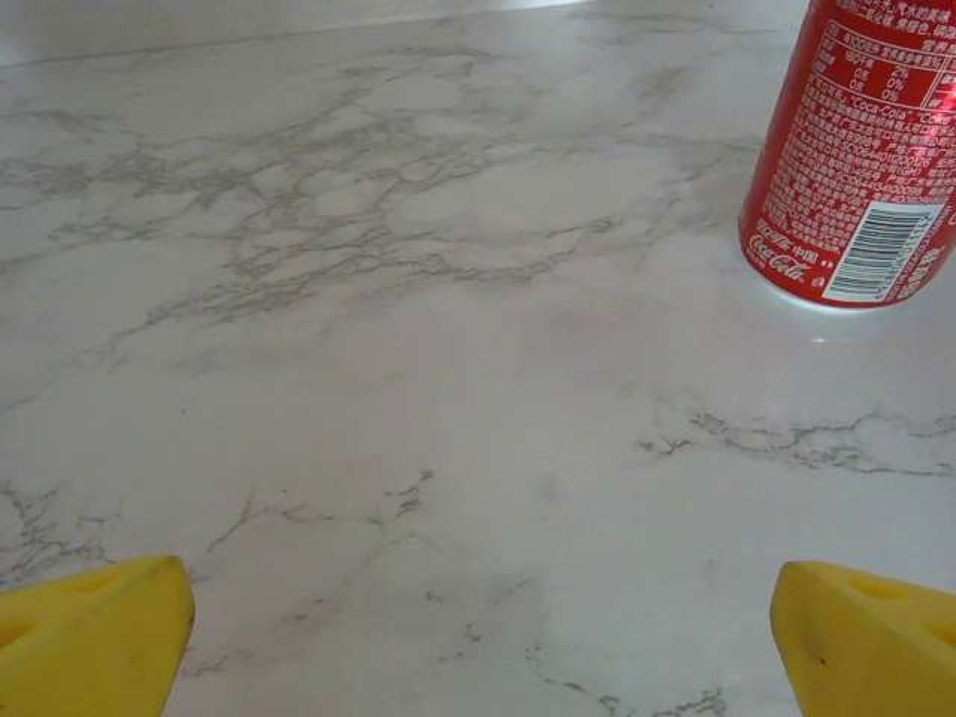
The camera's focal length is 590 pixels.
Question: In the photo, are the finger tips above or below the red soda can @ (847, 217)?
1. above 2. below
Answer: 2. below

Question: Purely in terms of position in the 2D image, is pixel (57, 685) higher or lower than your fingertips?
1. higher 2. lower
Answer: 2. lower

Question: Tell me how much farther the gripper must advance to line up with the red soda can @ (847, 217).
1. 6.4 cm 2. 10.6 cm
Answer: 2. 10.6 cm

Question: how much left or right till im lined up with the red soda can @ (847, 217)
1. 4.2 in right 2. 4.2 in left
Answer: 1. 4.2 in right

